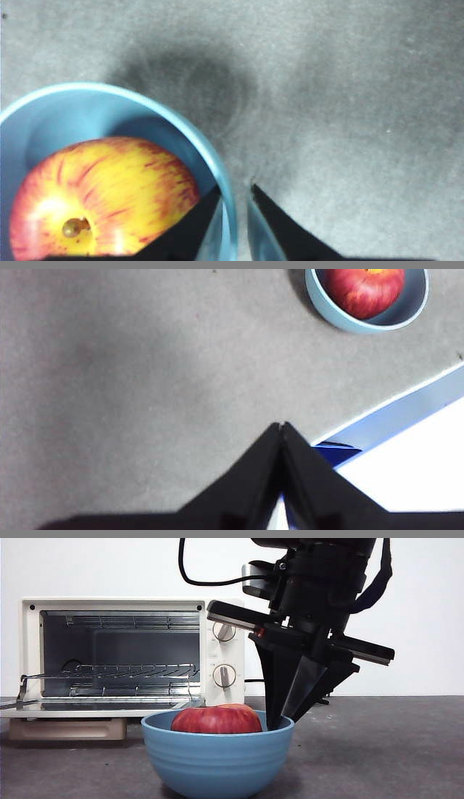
Operator: How far to the side of the end effector does the bowl located at (413,302) lie, in centimeters?
Robot: right: 12.3
Operator: What's the depth to the bowl located at (413,302), in centimeters? Digits only.
Robot: 36.9
